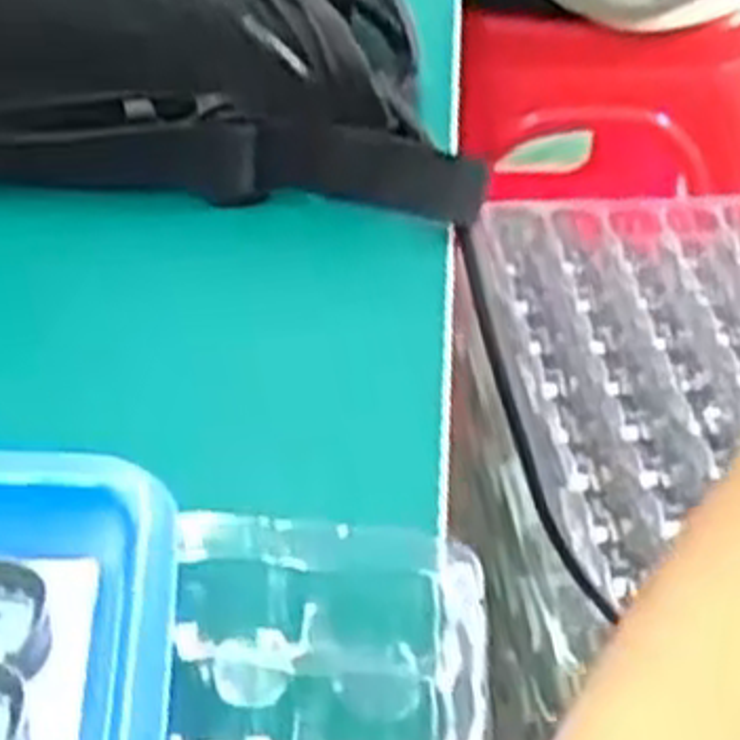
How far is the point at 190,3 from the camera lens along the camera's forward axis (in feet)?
1.767

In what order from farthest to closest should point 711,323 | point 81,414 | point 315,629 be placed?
point 711,323 > point 81,414 > point 315,629

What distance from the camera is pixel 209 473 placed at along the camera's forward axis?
59.3cm

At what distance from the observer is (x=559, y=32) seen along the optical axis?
3.881 feet

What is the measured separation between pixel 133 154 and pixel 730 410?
1.063ft

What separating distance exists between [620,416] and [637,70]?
0.595 metres

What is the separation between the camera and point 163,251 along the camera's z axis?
533 millimetres

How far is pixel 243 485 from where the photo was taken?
596mm

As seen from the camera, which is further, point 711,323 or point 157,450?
point 711,323

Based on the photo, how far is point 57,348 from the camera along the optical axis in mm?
561

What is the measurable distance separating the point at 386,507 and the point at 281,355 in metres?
0.082

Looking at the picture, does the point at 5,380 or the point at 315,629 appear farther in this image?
the point at 5,380

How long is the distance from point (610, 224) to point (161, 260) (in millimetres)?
328

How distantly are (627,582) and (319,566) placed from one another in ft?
0.988

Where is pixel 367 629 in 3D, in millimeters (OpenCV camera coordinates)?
(0, 63, 370)

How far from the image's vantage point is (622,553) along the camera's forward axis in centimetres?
64.0

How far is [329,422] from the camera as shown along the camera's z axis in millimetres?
579

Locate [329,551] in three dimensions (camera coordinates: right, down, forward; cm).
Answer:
(-1.0, 4.3, 36.3)

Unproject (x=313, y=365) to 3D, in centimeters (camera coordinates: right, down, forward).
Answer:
(-2.1, -0.1, 56.2)

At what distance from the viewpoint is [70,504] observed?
1.136 feet

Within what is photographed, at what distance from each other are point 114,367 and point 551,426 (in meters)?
0.215

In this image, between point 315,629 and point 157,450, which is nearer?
point 315,629

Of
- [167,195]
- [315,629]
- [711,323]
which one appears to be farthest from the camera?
[711,323]
